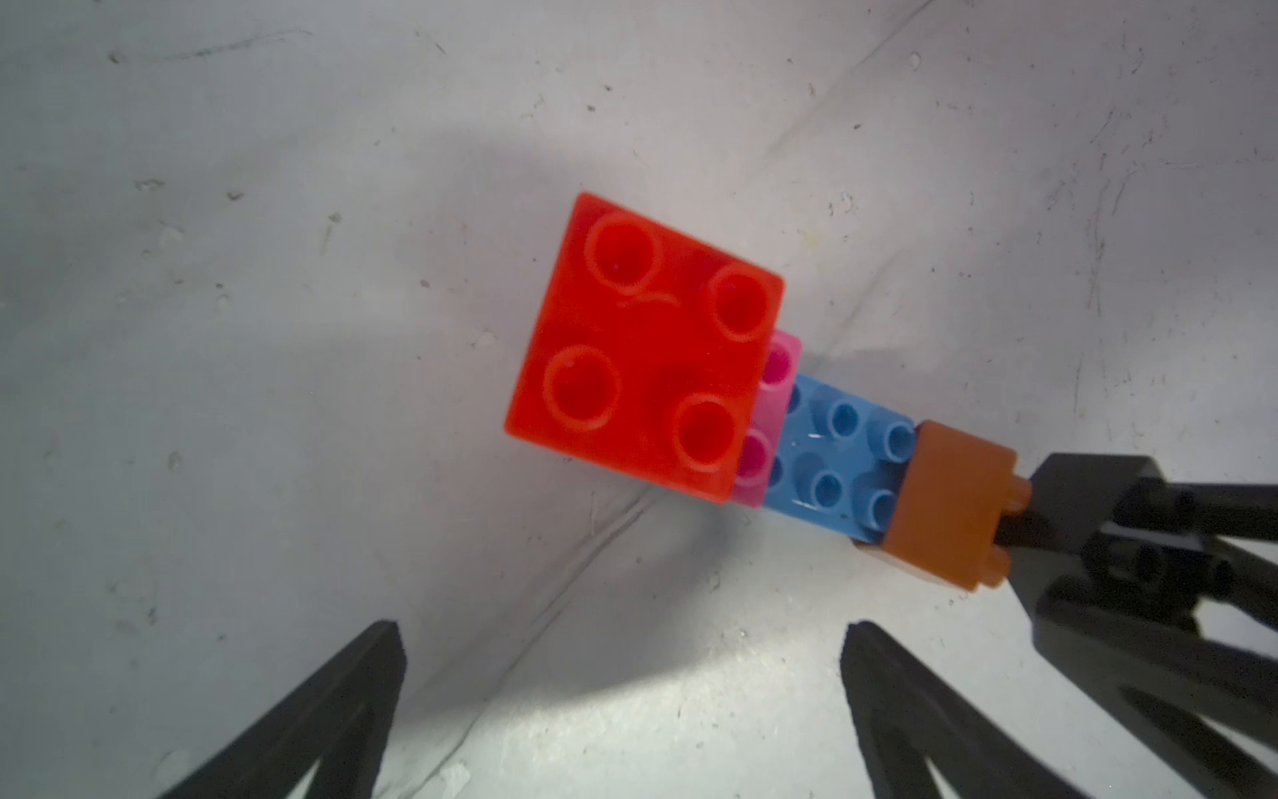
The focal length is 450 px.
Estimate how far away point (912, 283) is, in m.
0.140
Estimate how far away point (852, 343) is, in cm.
13.4
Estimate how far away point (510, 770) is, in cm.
10.7
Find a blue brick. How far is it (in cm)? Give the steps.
Pixel: (845, 447)
Edges: (816, 524), (861, 398)
Apparent size = sqrt((861 - 816)^2 + (524 - 398)^2) = 134 px
Physical size ≈ 3.0 cm
Distance from the camera = focal length * physical size / apparent size = 450 * 3.0 / 134 = 10.1 cm
